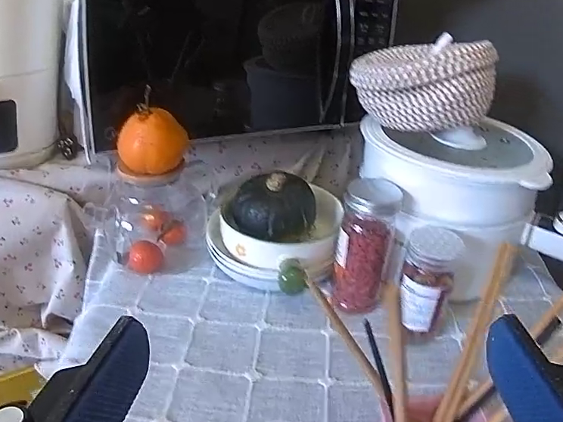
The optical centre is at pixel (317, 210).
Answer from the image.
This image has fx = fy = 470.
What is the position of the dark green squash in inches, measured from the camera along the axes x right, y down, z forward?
[-2.1, 0.3, 21.1]
